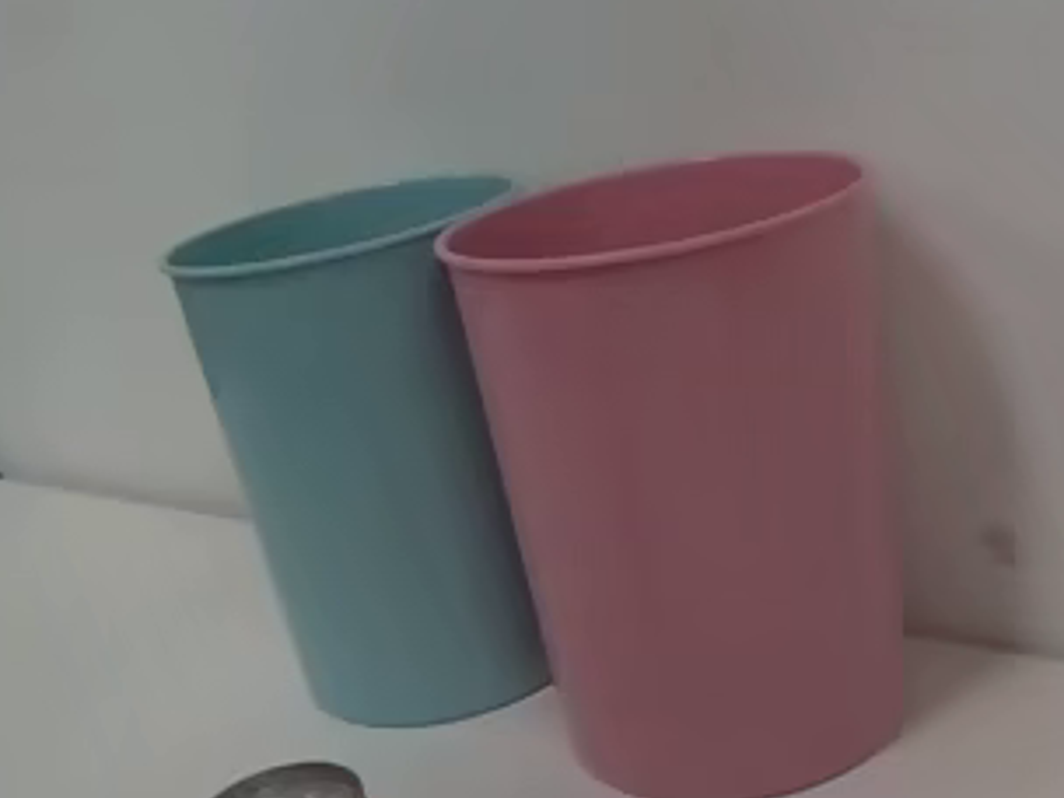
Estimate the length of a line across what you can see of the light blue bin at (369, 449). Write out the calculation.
Actual size ≈ 26.3 cm
Edge pixels: (336, 194), (374, 725)
Size in the image = √((374 - 336)² + (725 - 194)²) = 532 px
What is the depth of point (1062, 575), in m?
0.582
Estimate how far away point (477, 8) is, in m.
0.631
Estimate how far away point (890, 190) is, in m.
0.551
